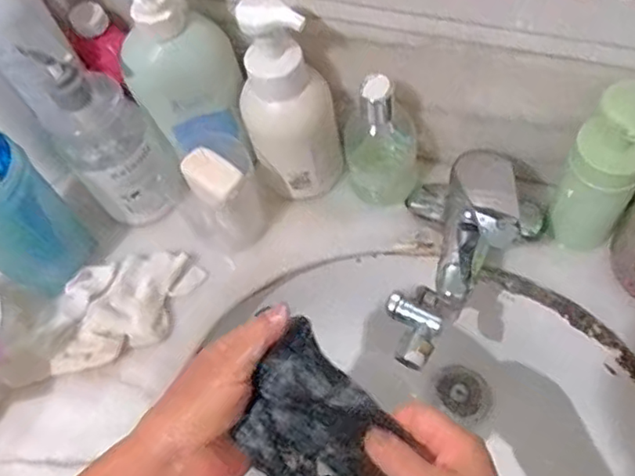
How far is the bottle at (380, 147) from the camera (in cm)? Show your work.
Endpoints: (378, 73), (382, 206)
True span ≈ 11.8 cm
Span in the image = √((382 - 378)² + (206 - 73)²) = 133 px
Focal length ≈ 600 px
Distance = focal length · true span / span in the image = 600 · 11.8 / 133 = 53.2 cm
